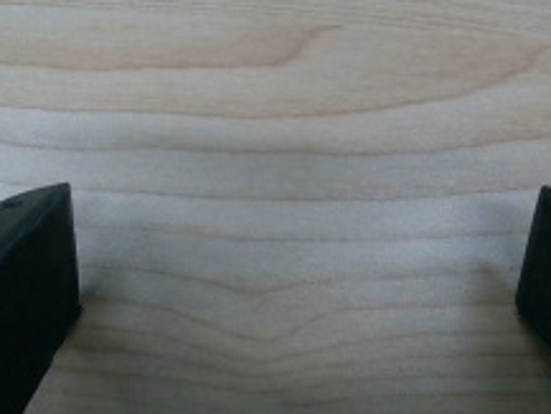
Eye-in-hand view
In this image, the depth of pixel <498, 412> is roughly 0.097 meters.
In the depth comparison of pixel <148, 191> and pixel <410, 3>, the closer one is pixel <148, 191>.
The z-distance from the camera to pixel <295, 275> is 0.106 meters.
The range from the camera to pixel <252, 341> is 0.099 meters.
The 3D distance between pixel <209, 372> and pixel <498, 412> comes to 0.050 meters.
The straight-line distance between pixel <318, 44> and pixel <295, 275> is 0.058 meters.
